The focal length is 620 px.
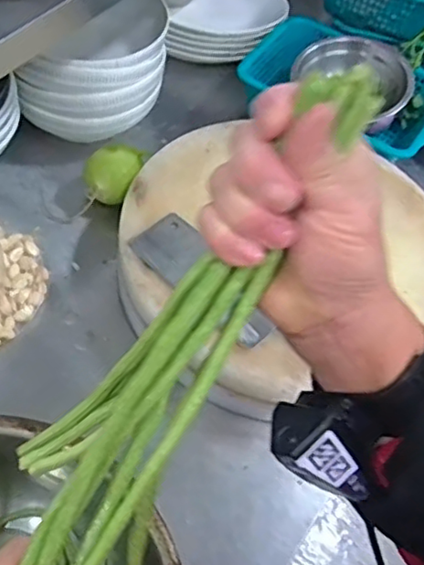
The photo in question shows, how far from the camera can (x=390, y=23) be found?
1.066 metres

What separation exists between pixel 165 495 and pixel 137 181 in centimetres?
40.1

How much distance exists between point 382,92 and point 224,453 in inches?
24.16

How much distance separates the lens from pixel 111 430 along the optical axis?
278 millimetres

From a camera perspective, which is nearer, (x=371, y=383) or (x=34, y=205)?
(x=371, y=383)

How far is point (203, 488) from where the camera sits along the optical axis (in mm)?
682

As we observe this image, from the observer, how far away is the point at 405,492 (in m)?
0.337

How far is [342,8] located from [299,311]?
925mm

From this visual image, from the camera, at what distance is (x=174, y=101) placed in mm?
1061

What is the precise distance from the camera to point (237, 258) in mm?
281

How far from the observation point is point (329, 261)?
0.278 meters

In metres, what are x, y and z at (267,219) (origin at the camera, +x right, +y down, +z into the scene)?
(0.023, -0.027, 0.272)

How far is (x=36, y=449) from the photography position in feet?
1.139

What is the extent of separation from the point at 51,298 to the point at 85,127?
0.276m

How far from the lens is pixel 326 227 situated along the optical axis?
27.2 cm

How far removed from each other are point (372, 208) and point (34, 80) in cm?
66.8

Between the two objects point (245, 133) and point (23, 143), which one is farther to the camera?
point (23, 143)

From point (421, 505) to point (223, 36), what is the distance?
2.982ft

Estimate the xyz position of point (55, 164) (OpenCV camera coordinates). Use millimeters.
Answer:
(-247, -186, 951)

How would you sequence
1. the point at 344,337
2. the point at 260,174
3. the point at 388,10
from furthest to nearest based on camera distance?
the point at 388,10 → the point at 344,337 → the point at 260,174

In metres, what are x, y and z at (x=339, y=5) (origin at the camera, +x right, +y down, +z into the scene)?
(0.208, -0.462, 1.080)

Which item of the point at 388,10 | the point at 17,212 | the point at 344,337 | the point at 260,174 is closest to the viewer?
the point at 260,174

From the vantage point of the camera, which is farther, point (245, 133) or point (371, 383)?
point (371, 383)
